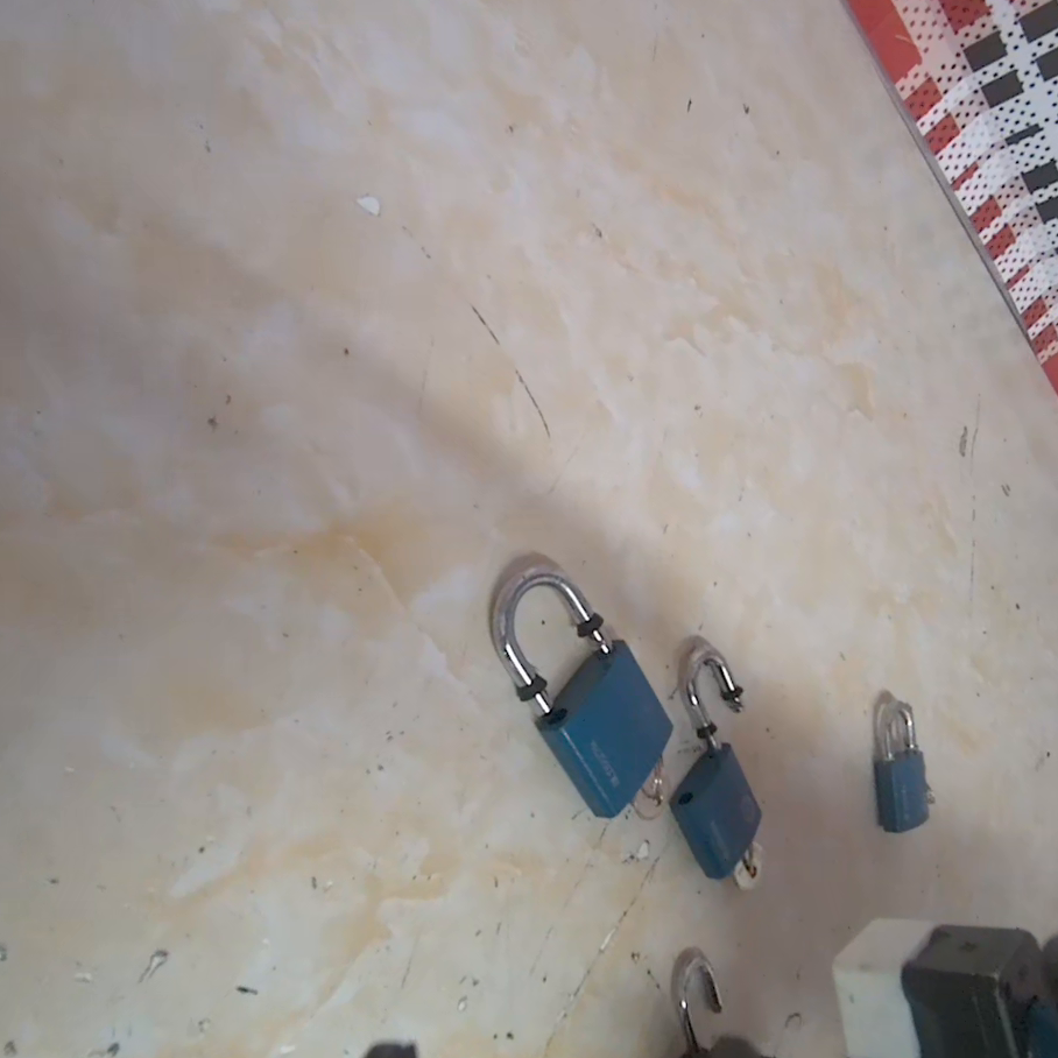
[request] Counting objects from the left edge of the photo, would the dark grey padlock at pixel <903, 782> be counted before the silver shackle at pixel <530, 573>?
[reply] no
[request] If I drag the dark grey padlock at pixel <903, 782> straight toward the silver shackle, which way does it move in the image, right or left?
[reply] left
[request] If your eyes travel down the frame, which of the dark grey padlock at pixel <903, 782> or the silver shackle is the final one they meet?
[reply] the dark grey padlock
